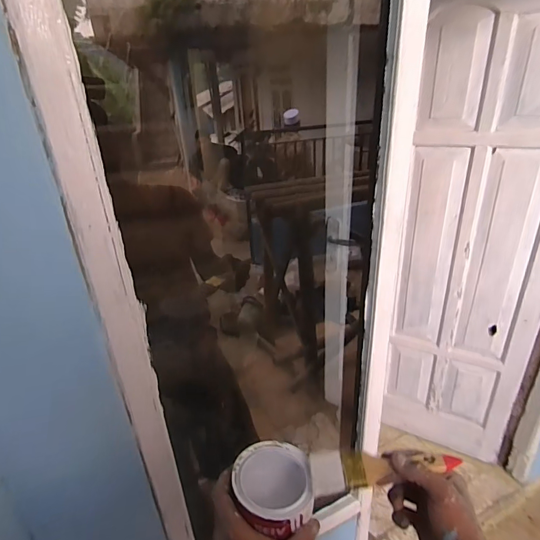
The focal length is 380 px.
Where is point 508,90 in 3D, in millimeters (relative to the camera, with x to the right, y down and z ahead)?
(669, -504, 1062)

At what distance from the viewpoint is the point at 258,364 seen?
7.225 feet

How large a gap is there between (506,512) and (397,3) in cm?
186.6

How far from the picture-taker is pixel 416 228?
1.361 meters

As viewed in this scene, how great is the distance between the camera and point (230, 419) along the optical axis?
2014 mm

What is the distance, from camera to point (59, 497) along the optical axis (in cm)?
64.5

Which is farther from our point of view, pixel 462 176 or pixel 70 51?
pixel 462 176

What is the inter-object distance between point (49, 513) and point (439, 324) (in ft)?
4.394

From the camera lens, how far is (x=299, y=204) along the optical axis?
165.1 cm

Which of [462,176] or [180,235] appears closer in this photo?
[462,176]

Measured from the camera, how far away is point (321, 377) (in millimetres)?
2025

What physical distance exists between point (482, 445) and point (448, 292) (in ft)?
2.445

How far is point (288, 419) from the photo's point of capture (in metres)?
2.107

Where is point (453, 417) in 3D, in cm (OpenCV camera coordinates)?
(79.7, 64.4, 164.7)

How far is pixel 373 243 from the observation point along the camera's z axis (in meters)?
0.694

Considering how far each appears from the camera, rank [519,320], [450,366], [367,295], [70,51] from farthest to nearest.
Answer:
1. [450,366]
2. [519,320]
3. [367,295]
4. [70,51]

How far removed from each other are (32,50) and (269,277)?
1.873 m

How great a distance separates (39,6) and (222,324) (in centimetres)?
197.3

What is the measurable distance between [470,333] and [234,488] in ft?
4.096

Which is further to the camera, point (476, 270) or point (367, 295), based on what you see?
point (476, 270)

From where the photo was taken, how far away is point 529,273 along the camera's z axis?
48.55 inches

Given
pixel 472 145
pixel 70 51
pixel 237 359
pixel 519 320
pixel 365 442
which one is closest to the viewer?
pixel 70 51

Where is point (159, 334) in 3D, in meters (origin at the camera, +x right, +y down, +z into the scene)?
(-0.610, 0.357, 2.094)
